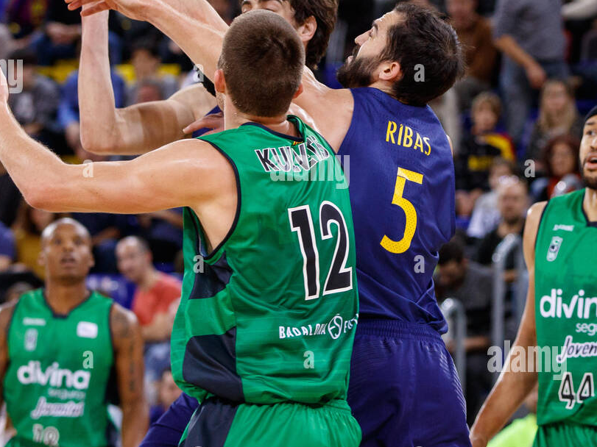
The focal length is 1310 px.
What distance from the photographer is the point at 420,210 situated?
4672mm

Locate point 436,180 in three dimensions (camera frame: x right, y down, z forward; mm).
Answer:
(500, -156, 4740)

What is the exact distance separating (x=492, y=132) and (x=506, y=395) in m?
5.39

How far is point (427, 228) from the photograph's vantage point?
4.69 m

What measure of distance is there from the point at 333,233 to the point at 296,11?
49.5 inches

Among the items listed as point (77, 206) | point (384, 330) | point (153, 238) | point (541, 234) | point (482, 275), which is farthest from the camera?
point (153, 238)

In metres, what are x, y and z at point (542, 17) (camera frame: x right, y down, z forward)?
(2.04, -1.72, 10.88)

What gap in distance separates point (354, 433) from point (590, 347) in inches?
64.8

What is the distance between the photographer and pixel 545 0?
35.9 ft

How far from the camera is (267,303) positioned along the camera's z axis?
4.00 m

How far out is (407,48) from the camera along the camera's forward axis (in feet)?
15.4

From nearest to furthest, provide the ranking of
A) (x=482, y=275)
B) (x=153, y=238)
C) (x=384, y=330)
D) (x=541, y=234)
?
(x=384, y=330)
(x=541, y=234)
(x=482, y=275)
(x=153, y=238)

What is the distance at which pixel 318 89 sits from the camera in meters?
4.64

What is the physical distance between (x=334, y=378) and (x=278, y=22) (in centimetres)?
112

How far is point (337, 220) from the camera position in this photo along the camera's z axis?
13.5 ft

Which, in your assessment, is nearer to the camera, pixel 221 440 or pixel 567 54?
pixel 221 440

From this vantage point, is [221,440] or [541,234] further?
[541,234]

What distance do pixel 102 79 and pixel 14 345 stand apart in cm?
277

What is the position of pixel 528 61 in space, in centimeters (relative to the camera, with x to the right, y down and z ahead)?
(192, -135, 1084)

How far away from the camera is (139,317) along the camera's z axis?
9.96 meters

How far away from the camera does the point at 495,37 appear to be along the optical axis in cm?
1109

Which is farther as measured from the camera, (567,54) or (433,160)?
(567,54)

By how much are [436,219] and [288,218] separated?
931mm
